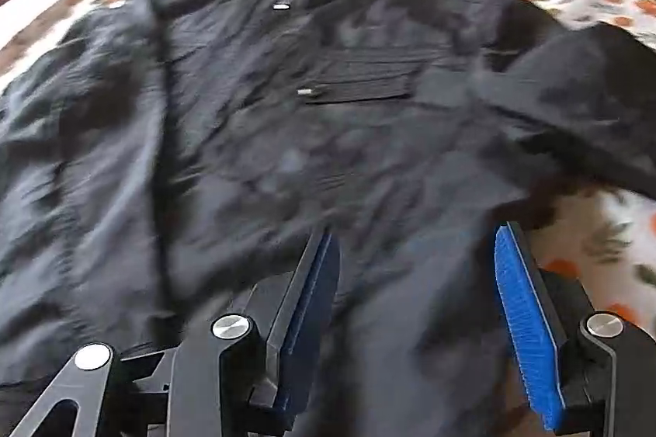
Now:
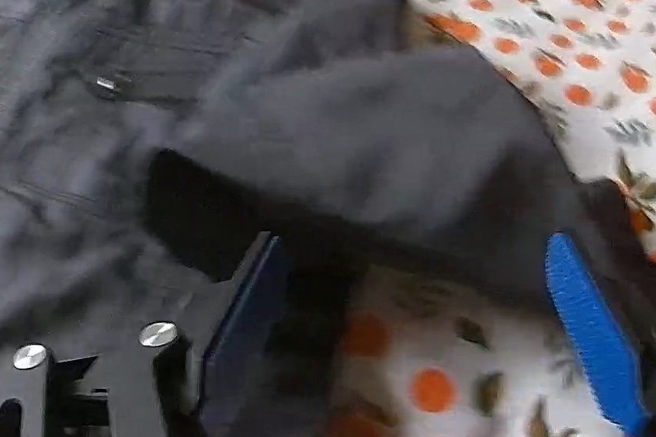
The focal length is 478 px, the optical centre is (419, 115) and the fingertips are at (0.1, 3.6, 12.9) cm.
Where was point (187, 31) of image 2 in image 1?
[376, 49]
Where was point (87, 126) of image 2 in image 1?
[292, 123]
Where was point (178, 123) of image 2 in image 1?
[380, 118]
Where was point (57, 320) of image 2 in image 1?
[274, 266]
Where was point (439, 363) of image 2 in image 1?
[625, 300]
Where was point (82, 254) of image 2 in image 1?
[299, 216]
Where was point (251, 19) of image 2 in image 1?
[431, 37]
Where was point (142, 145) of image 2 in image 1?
[349, 135]
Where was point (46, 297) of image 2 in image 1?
[262, 249]
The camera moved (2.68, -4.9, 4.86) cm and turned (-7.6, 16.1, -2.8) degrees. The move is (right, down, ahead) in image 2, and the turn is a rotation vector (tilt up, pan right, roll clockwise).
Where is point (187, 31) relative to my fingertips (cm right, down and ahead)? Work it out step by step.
In image 1: (376, 49)
Lens distortion: too large to triangulate
Estimated depth: about 30.9 cm
Right of the camera: about -16.6 cm
Down from the camera: about -6.0 cm
From the fingertips = (right, down, depth) - fingertips = (-16.6, -6.0, 30.9) - (0.1, 3.6, 12.9) = (-16.7, -9.6, 18.0) cm
Between the fingers? no
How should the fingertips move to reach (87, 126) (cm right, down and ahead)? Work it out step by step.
In image 1: (292, 123)
Lens distortion: significant, but it mostly cancels in the depth
With the camera's turn undone = (292, 123) rotated by (7.6, -16.1, 2.8) degrees = (131, 45)
Parallax in y = 45 - 126 = -81 px
Pixels from centre = 45 - 115 = -70 px
Depth = (focal length * move down - pixels from centre * move ahead) / parallax = (478 * (-4.9) - (-70) * 4.86) / (-81) = (-2342.2 - (-340.2)) / (-81) = -2002 / (-81) = 24.7 cm
Right of the camera: about -20.9 cm
Down from the camera: about 0.7 cm
From the fingertips = (right, down, depth) - fingertips = (-20.9, 0.7, 24.7) - (0.1, 3.6, 12.9) = (-21.0, -2.9, 11.8) cm
Between the fingers? no
